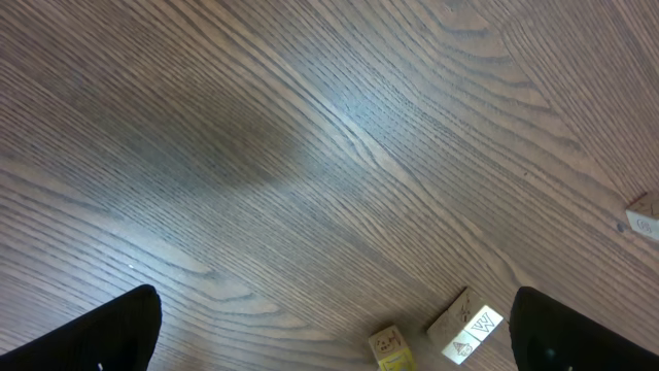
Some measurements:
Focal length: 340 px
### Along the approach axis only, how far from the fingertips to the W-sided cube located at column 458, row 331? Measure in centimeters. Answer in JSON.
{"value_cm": 14.3}

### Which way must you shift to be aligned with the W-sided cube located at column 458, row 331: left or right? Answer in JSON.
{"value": "right"}

